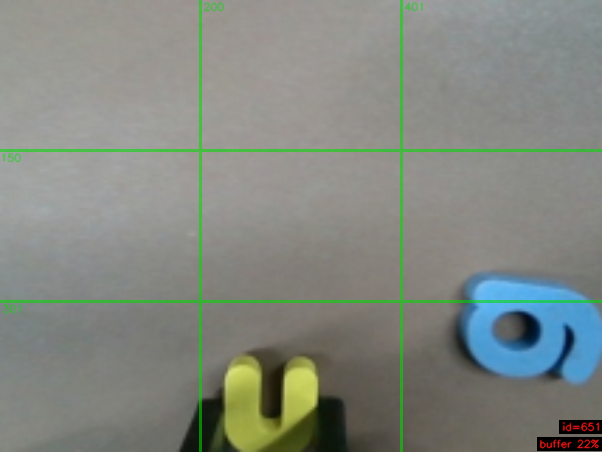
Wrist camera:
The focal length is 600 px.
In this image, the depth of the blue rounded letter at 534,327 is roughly 5.9 inches.
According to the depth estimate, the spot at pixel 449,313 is 6.1 inches from the camera.
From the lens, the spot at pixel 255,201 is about 6.1 inches away.
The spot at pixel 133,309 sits 6.4 inches from the camera.
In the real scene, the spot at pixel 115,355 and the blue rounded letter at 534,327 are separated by 4.4 inches, point to point.
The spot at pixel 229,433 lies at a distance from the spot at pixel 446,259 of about 2.7 inches.
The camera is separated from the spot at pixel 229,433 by 5.9 inches.
